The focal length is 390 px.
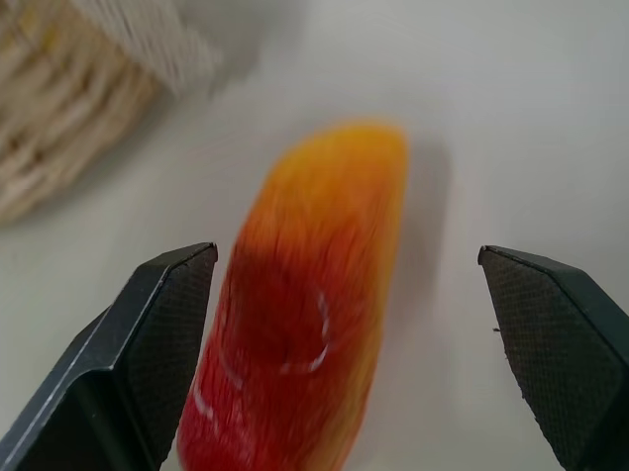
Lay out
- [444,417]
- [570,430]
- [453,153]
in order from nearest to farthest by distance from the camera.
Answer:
[570,430]
[444,417]
[453,153]

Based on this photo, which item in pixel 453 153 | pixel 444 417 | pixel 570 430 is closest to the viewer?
pixel 570 430

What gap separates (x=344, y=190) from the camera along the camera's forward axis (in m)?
0.093

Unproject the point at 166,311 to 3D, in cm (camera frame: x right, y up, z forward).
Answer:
(-2.6, -1.3, 6.9)

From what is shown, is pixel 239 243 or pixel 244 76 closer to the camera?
pixel 239 243

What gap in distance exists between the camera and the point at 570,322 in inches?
2.69

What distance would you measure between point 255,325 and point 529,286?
0.194ft

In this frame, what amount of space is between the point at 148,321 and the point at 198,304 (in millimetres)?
20

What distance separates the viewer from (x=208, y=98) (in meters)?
0.168

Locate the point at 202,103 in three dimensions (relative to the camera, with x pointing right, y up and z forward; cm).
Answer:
(-4.8, 5.7, 16.8)

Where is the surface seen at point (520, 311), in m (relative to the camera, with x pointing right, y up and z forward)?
(0.044, -0.016, 0.084)

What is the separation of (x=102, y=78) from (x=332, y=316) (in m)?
0.129

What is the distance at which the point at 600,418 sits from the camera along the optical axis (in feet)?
0.200

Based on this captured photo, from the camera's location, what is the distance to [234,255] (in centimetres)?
9.7

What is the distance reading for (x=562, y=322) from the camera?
0.231ft

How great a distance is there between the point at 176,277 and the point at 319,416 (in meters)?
0.041

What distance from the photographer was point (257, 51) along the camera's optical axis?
6.74 inches

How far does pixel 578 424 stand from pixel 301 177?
0.072 metres

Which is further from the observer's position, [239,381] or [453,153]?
[453,153]

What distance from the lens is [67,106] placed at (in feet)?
0.467

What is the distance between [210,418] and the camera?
0.088m

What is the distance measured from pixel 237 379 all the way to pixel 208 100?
12.5 cm

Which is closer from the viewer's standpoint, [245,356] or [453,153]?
[245,356]
